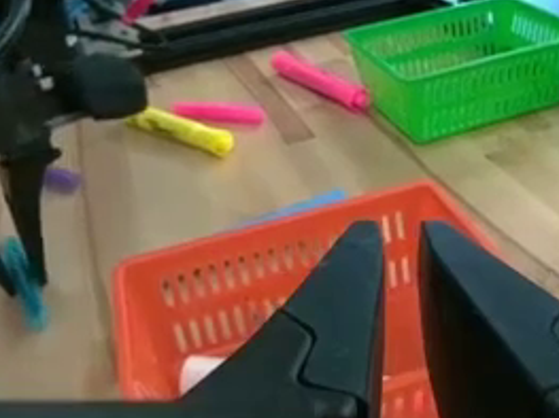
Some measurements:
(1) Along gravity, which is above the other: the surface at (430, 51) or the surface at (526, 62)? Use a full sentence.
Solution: The one that's higher is the surface at (526, 62).
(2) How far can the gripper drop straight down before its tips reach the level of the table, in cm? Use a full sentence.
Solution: The tool tip's height over the table is 17.2cm.
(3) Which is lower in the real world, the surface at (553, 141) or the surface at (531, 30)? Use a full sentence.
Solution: The one that's lower is the surface at (553, 141).
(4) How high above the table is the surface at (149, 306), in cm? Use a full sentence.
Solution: The surface at (149, 306) is 3.8cm above the table.
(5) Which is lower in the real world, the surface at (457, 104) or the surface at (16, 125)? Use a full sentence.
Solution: The one that's lower is the surface at (457, 104).
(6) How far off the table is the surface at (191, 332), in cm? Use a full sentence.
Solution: The surface at (191, 332) is 1.8cm above the table.
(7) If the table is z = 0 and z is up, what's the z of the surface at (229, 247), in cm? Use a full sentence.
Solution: Relative to the table, the height of the surface at (229, 247) is 5.2cm.
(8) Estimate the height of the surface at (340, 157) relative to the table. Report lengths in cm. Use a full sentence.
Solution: Relative to the table, the height of the surface at (340, 157) is 0.0cm.
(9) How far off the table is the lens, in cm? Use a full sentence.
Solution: The camera is 24.3cm above the table.
